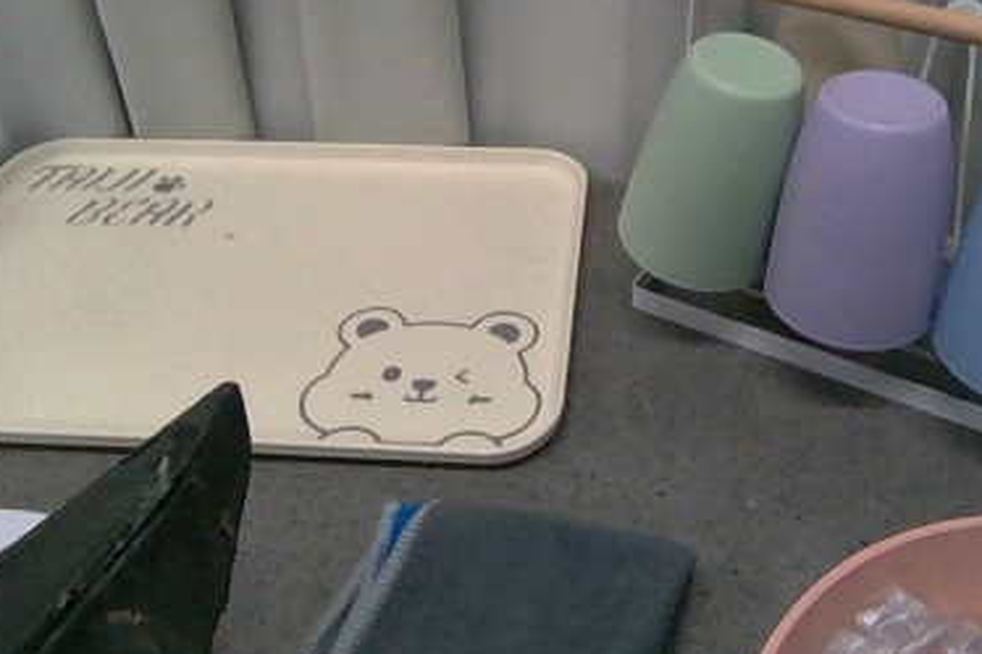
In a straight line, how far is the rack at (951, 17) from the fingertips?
43.8 cm in a straight line.
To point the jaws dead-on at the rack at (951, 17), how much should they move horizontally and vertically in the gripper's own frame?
Shift 17.0 cm right and 11.2 cm down.
